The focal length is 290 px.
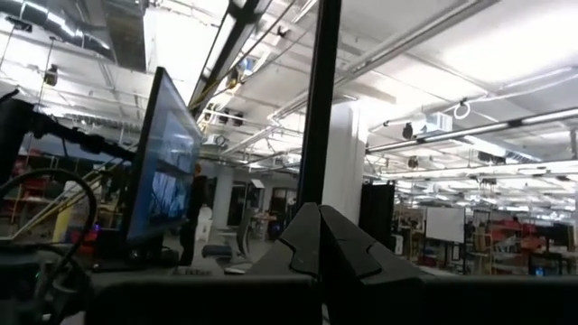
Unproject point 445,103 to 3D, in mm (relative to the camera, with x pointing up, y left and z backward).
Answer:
(819, -2037, -3847)

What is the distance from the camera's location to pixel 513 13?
239.9 centimetres

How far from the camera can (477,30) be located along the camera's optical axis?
2624 millimetres

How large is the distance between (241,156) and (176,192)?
12.285ft

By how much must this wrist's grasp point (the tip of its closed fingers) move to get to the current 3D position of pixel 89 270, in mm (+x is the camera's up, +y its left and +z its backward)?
(-236, 500, -592)

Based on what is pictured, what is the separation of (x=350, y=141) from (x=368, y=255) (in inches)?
140.46

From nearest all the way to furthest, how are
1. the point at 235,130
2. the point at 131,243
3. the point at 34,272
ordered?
1. the point at 34,272
2. the point at 131,243
3. the point at 235,130

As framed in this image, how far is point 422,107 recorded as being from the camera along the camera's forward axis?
13.310 feet

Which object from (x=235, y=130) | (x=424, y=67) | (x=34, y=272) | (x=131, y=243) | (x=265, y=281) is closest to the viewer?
(x=265, y=281)

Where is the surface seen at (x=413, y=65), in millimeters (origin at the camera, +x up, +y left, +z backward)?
(1115, -1356, -3250)

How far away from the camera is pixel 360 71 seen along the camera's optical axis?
3184 mm

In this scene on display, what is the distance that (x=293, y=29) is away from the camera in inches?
110.41

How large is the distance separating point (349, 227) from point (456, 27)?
3.216 m

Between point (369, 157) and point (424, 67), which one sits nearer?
point (424, 67)

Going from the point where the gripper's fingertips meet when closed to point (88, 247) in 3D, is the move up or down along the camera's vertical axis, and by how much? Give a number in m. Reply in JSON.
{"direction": "down", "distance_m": 0.220}

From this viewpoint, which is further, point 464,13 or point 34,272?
point 464,13

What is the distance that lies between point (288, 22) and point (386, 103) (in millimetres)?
1763

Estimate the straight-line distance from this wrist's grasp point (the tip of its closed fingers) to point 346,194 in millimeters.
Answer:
3401

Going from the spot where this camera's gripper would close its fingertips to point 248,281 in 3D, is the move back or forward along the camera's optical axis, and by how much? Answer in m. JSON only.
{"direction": "back", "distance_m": 0.074}

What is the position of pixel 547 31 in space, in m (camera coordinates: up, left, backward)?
(1.162, -2.218, -2.511)

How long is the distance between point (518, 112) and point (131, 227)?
15.250 feet

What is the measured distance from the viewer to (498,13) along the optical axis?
2.432 metres

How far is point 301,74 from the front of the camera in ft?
11.353

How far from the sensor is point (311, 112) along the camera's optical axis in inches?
18.50

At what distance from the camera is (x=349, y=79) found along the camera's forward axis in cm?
333.6

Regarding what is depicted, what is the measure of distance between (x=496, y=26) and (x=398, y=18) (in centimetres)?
84.4

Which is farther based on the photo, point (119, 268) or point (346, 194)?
point (346, 194)
